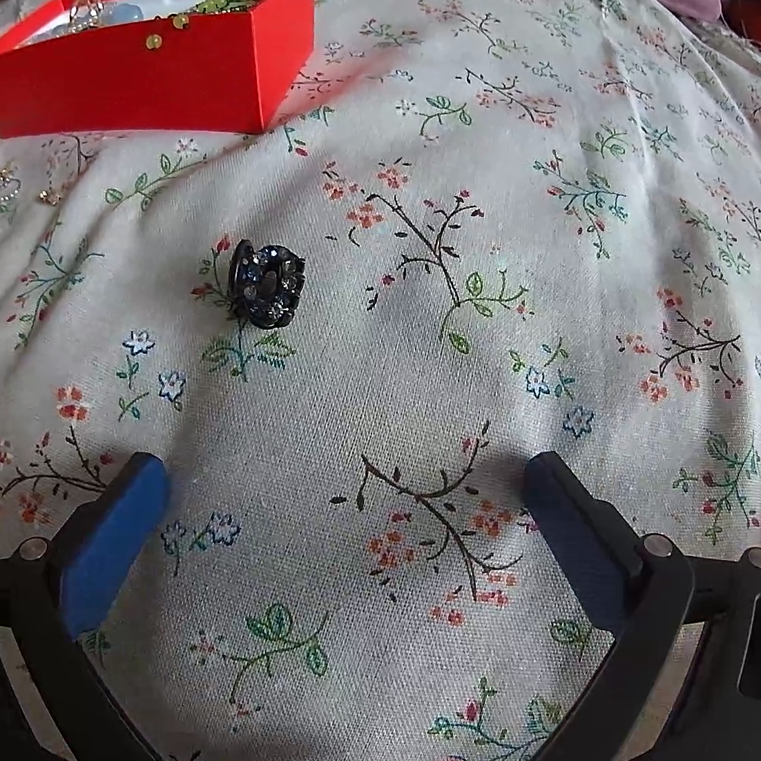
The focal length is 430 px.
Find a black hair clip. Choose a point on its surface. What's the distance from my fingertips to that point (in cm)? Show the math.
Where the fingertips would meet: pixel (354, 452), depth ≈ 12.9 cm
Black hair clip: pixel (268, 278), depth ≈ 11.4 cm
Forward = object depth - fingertip depth = 11.4 - 12.9 = -1.5 cm
Right of the fingertips ≈ -2.4 cm
Down from the fingertips ≈ -5.2 cm
Total distance = √(forward² + right² + down²) = √((-1.5)² + (-2.4)² + (-5.2)²) = 5.9 cm
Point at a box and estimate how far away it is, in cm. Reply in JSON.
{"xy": [222, 72], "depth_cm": 13.9}
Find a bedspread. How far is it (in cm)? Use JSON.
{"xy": [571, 225], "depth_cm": 14.5}
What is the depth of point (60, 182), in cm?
15.2
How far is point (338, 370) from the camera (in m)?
0.115
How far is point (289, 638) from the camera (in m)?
0.081
